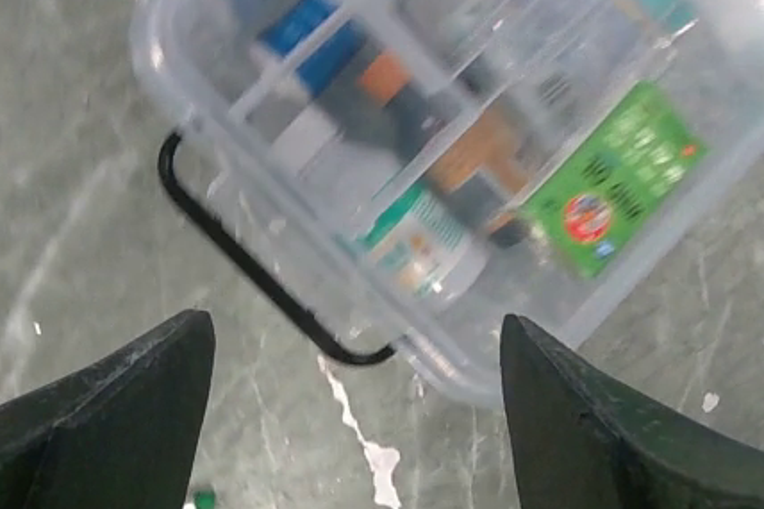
Robot, how far forward along the tool axis is the black handle from your fingertips? approx. 8.6 cm
How much do the fingers need to go left or right to get in line with the black handle? left: 6.8 cm
